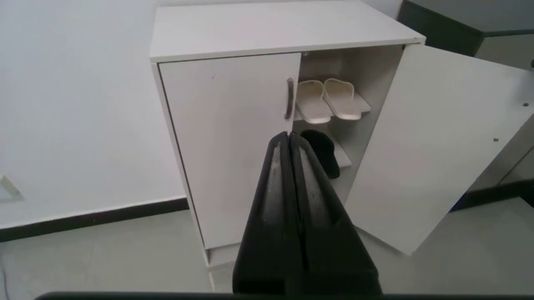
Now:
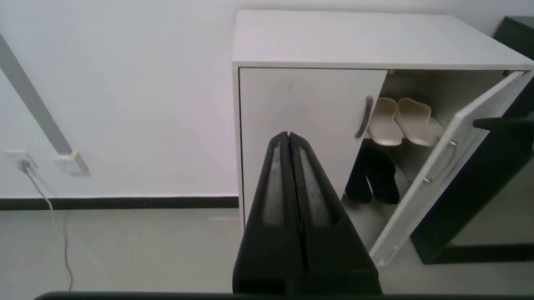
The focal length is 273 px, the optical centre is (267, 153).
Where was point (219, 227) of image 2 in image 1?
[178, 229]
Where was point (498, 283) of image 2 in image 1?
[435, 234]
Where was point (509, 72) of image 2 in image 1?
[406, 45]
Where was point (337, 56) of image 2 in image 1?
[253, 43]
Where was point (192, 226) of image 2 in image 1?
[149, 234]
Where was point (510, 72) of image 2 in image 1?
[406, 45]
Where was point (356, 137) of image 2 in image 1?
[286, 118]
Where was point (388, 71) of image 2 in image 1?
[302, 53]
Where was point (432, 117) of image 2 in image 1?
[356, 93]
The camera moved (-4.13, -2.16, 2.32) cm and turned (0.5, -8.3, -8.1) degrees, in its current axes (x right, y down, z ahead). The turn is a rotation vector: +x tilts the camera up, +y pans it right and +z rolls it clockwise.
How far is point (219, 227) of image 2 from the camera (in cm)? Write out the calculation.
Match in image 1: (178, 229)
Lens distortion: small
Corrected for the turn = (178, 229) rotated by (-0.5, 8.3, 8.1) degrees = (210, 219)
Shift in x = 210 - 219 = -9 px, too small to triangulate
Depth by eye ≈ 100.3 cm
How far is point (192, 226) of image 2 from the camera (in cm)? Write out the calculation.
Match in image 1: (149, 234)
Lens distortion: small
Corrected for the turn = (149, 234) rotated by (-0.5, 8.3, 8.1) degrees = (183, 218)
Shift in x = 183 - 192 = -9 px, too small to triangulate
Depth by eye ≈ 100.1 cm
